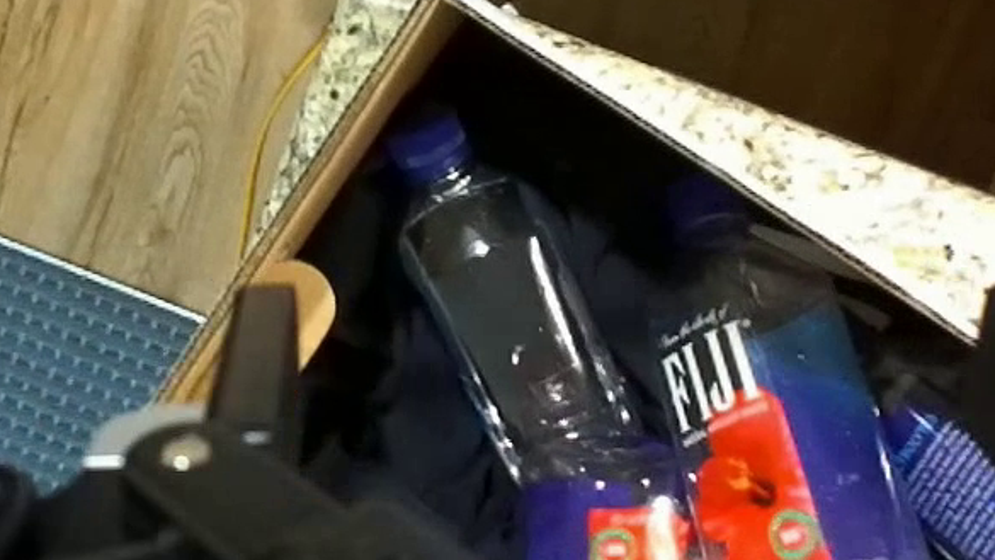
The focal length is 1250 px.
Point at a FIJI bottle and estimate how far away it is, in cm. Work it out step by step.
Position in the image: (761, 416)
Opposite edges: (677, 429), (857, 366)
Size in pixels = sqrt((857 - 677)^2 + (429 - 366)^2) = 191 px
Actual size ≈ 6.9 cm
Distance = focal length * actual size / size in pixels = 1250 * 6.9 / 191 = 45.2 cm
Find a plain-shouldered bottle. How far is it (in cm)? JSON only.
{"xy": [516, 317], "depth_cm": 50.5}
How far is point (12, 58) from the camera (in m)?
1.552
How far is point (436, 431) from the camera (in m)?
0.504
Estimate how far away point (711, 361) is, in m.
0.449
